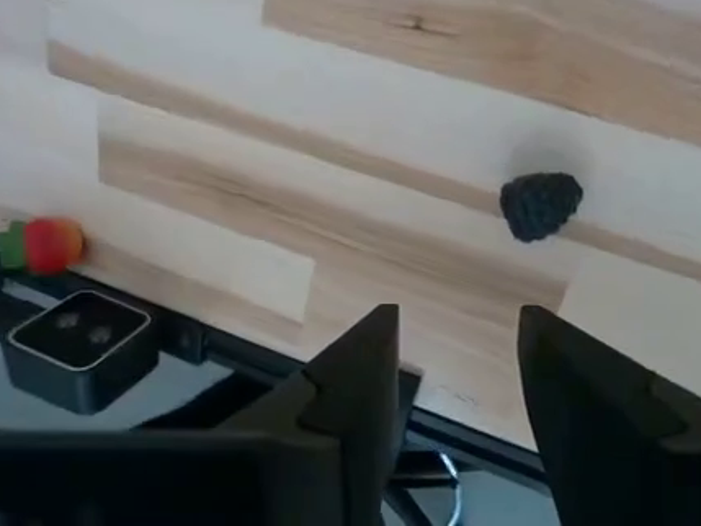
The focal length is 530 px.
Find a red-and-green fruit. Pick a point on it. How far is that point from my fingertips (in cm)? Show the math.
Where the fingertips would meet: at (461, 323), depth ≈ 10.9 cm
Red-and-green fruit: at (41, 244), depth ≈ 24.7 cm
Ahead = object depth − fingertip depth = 24.7 − 10.9 = 13.8 cm
Right of the fingertips ≈ -18.3 cm
Down from the fingertips ≈ -1.3 cm
Total distance = √(ahead² + right² + down²) = √(13.8² + (-18.3)² + (-1.3)²) = 23.0 cm
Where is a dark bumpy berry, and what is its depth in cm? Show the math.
Pixel: (540, 208)
Edges: (506, 218), (581, 186)
Size in pixels = √((581 − 506)² + (218 − 186)²) = 82 px
Physical size ≈ 2.9 cm
Distance from the camera = focal length × physical size / size in pixels = 530 × 2.9 / 82 = 18.7 cm
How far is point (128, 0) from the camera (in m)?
0.209
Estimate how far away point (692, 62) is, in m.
0.164
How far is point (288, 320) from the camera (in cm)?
24.3
